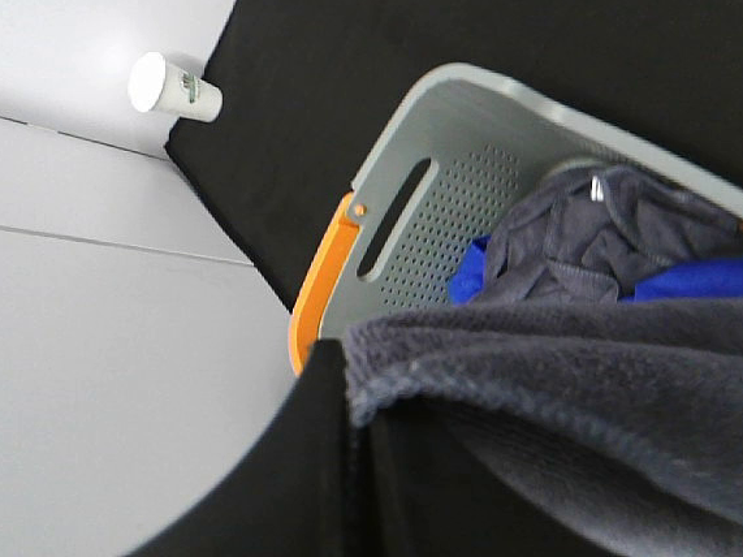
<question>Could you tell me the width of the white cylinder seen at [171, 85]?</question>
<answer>Approx. 75 mm.</answer>
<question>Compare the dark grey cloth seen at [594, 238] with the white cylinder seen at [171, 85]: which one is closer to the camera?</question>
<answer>The dark grey cloth.</answer>
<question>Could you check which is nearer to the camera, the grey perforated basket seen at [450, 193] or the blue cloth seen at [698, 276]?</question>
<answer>The blue cloth.</answer>
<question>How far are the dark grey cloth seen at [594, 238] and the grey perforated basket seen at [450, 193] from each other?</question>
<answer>Approx. 112 mm.</answer>
